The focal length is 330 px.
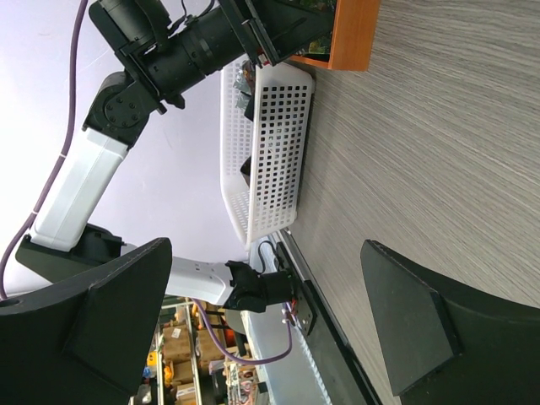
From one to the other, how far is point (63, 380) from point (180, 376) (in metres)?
4.083

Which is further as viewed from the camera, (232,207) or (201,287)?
(232,207)

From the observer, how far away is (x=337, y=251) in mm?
485

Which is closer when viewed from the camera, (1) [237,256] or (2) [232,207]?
(2) [232,207]

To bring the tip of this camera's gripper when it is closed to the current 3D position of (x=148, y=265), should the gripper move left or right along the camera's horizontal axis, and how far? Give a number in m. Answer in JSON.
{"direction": "left", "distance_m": 0.042}

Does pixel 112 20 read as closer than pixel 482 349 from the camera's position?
No

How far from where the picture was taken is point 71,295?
77 millimetres

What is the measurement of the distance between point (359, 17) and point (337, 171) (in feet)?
0.638

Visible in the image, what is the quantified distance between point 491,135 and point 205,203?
712 mm

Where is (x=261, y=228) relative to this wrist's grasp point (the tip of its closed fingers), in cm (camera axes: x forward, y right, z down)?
(43.4, -1.5, 2.8)

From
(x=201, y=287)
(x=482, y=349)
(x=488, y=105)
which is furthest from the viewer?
(x=201, y=287)

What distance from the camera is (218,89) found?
70.6 centimetres

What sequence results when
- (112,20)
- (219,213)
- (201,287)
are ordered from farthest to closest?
(219,213), (201,287), (112,20)

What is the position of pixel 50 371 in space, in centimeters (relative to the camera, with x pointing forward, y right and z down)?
(6.9, -4.7, 3.6)

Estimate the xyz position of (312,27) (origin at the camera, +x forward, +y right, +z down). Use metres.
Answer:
(0.350, 0.044, -0.186)

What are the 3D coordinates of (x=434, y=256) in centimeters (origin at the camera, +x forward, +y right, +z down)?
(31.0, 15.4, 5.2)

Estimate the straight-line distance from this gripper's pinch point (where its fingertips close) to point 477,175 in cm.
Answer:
20.3

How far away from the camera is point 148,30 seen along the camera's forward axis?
332 millimetres

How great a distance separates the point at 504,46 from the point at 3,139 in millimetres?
785

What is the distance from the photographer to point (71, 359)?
0.247 ft

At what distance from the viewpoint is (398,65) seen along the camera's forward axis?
13.04 inches

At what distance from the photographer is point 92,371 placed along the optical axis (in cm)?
8.4

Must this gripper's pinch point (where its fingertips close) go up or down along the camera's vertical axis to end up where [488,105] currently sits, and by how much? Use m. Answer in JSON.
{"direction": "up", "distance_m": 0.090}

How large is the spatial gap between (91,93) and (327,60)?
0.485m

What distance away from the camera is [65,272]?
43.3cm

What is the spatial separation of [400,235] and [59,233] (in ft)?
1.350

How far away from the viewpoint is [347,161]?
441mm
